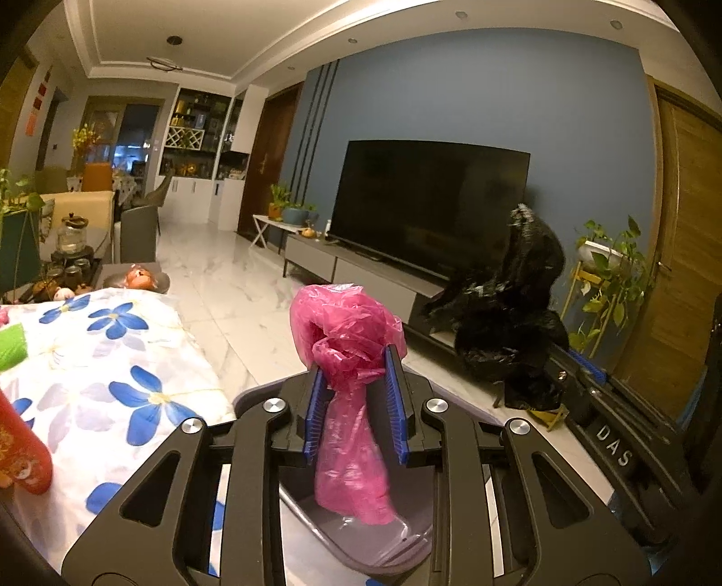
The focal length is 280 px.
1. Measured from the camera, is pixel (210, 231) farther than pixel (270, 278)? Format: JSON
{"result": true}
2. Pixel (210, 231) from pixel (535, 235), distance in feet? Format: JSON
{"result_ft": 14.2}
3. From the camera, how far is pixel (487, 310) in feet? Format: JSON
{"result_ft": 0.4}
4. Please compute the straight-line distance between pixel (270, 278) and pixel (487, 310). I need it in feet. Format: JSON
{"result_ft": 7.6}
5. Let me know the depth of pixel (384, 129). I need it in feet. Format: JSON
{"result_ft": 6.5}
